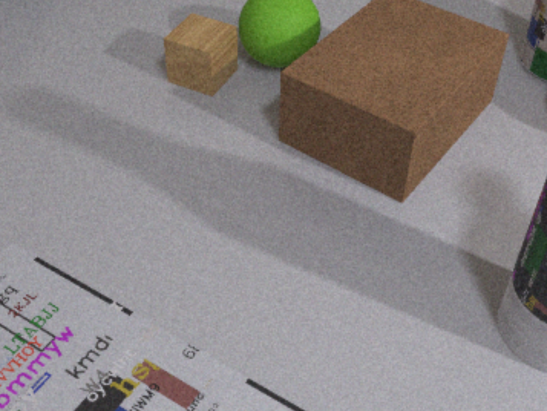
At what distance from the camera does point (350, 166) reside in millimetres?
519

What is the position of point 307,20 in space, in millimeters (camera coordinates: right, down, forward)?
(26, -145, 577)

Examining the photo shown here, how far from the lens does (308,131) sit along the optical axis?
1.719 ft

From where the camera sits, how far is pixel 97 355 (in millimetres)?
406

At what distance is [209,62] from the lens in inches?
22.20

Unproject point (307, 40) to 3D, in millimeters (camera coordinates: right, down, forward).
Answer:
(27, -130, 582)

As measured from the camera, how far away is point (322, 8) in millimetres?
680

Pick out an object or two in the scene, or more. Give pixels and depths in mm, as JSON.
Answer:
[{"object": "cube", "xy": [201, 54], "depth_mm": 562}]

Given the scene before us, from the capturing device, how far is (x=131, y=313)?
0.424 metres

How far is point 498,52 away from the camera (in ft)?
1.771

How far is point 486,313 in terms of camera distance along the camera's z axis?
44.9cm
